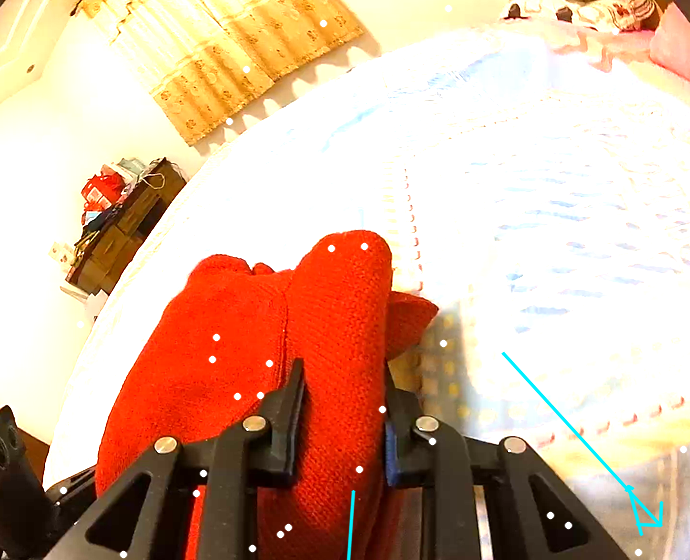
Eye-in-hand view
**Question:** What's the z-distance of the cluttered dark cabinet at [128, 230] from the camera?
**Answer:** It's about 158.3 centimeters away.

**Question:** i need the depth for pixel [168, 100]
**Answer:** Depth: 156.4 centimeters.

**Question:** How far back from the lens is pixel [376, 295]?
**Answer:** It's roughly 11.0 centimeters from the lens.

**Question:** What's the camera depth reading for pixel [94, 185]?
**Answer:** Close to 156.7 centimeters.

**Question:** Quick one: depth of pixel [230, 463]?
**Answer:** Roughly 6.2 centimeters.

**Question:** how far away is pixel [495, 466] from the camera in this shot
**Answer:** The camera is 6.2 centimeters from pixel [495, 466].

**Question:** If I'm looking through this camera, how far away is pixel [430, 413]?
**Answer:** Maybe 12.0 centimeters.

